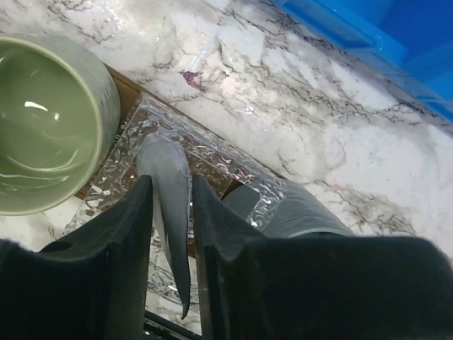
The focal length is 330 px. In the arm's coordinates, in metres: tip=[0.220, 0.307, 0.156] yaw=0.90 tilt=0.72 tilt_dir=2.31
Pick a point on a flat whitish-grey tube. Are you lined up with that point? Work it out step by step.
Flat whitish-grey tube: at (167, 188)
Where the gripper would land, going straight down: (172, 183)
Error right in the image ≈ -0.004 m
Error up in the image ≈ 0.003 m
Image right, in the arm's axes = (cos(yaw), sin(yaw)) = (cos(0.90), sin(0.90)) = (0.622, 0.783)
Image up, in the arm's axes = (-sin(yaw), cos(yaw)) = (-0.783, 0.622)
Move = error right × image right + error up × image up = -0.004 × (0.622, 0.783) + 0.003 × (-0.783, 0.622) = (-0.005, -0.001) m
Goal = tip + move = (0.220, 0.307) + (-0.005, -0.001) = (0.215, 0.306) m
Length of the move = √((-0.005)² + (-0.001)²) = 0.005 m
Lined up (within 0.02 m)? 0.005 < 0.02, so yes
